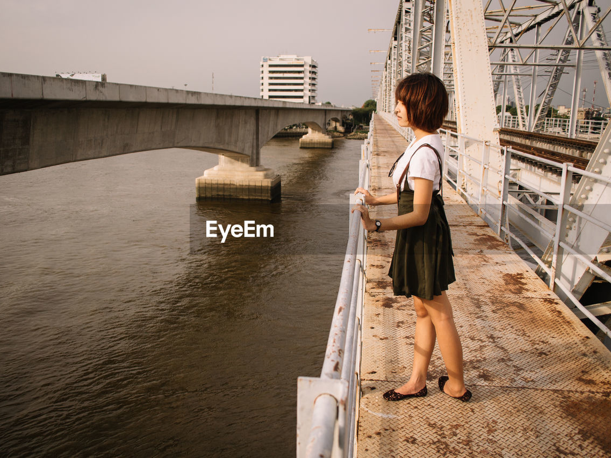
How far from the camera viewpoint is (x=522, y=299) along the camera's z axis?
14.0 ft

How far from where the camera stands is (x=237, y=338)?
8606 millimetres

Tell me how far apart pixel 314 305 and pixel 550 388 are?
6964 mm

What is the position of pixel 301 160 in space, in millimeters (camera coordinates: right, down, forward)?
(-298, -5278, 39286)

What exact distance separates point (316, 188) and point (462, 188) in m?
16.1

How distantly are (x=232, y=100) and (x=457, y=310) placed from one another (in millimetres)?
15741

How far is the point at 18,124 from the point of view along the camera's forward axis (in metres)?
8.93

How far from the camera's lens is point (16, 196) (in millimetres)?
18673

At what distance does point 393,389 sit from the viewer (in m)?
2.87

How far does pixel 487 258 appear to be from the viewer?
5.34 m

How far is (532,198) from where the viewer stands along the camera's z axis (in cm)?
1203

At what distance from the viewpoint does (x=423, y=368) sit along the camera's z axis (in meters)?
2.76

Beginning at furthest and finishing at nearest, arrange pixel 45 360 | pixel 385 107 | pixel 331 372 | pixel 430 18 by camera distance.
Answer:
1. pixel 385 107
2. pixel 430 18
3. pixel 45 360
4. pixel 331 372

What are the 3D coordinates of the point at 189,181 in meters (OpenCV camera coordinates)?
(-5.68, -2.35, 24.82)

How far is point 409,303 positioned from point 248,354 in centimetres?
445

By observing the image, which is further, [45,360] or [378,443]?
[45,360]

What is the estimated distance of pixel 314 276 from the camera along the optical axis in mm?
11461

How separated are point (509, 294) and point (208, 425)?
12.8 feet

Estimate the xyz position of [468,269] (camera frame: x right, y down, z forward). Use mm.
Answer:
(1590, 398, 4987)

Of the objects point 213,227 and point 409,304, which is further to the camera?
point 213,227

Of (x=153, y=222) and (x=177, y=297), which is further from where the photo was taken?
(x=153, y=222)

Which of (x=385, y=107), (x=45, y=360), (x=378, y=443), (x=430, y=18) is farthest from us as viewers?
(x=385, y=107)

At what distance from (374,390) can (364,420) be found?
0.93 ft
